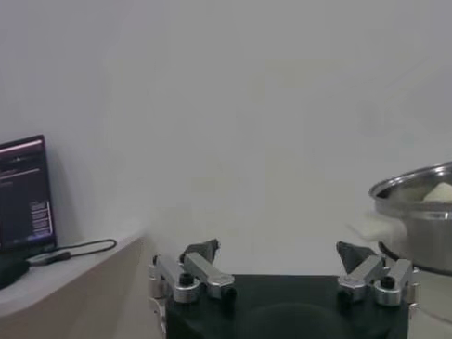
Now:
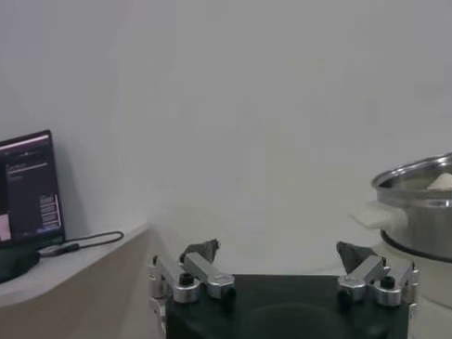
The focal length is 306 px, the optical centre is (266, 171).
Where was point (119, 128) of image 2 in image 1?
[113, 134]
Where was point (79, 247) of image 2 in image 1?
[70, 256]
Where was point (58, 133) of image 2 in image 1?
[51, 137]
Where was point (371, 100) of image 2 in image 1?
[368, 108]
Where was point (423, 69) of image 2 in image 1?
[420, 77]
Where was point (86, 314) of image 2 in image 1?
[77, 323]
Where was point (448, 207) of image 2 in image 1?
[447, 219]
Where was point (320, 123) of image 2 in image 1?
[317, 130]
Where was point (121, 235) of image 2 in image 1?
[114, 243]
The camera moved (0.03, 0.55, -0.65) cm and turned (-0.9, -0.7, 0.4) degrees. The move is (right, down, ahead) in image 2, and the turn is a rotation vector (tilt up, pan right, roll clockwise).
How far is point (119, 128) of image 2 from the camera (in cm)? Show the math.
In image 1: (113, 134)
Lens distortion: small
With the camera's turn undone = (113, 134) rotated by (0.9, 0.7, -0.4) degrees = (117, 130)
Parallax in x = 117 − 119 = -2 px, too small to triangulate
Depth ≈ 70.1 cm
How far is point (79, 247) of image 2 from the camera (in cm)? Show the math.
In image 1: (70, 256)
Lens distortion: small
With the camera's turn undone = (70, 256) rotated by (0.9, 0.7, -0.4) degrees = (77, 252)
Parallax in y = 252 − 247 = 5 px, too small to triangulate
Depth ≈ 54.5 cm
